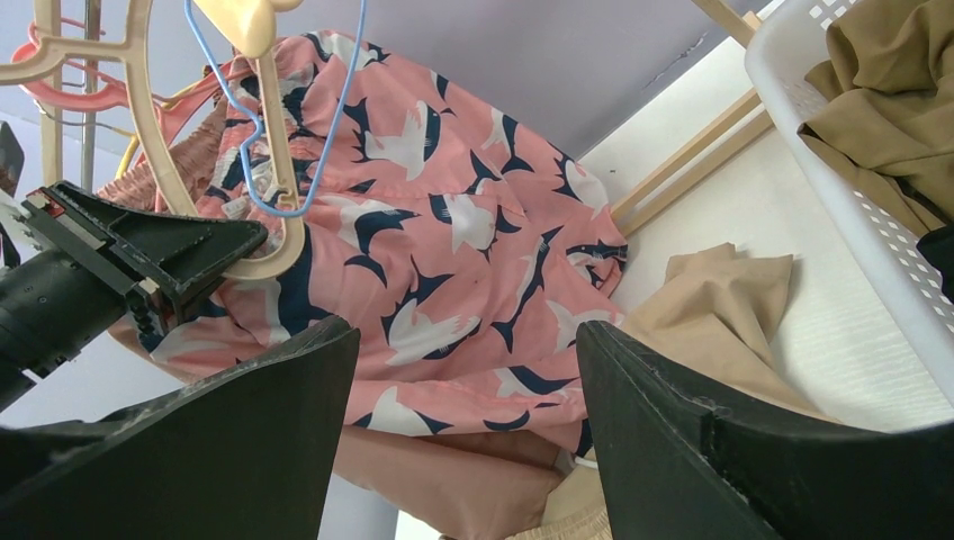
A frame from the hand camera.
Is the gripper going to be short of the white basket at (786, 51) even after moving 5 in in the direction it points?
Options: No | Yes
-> Yes
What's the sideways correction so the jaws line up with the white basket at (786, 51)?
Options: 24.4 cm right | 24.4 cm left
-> 24.4 cm right
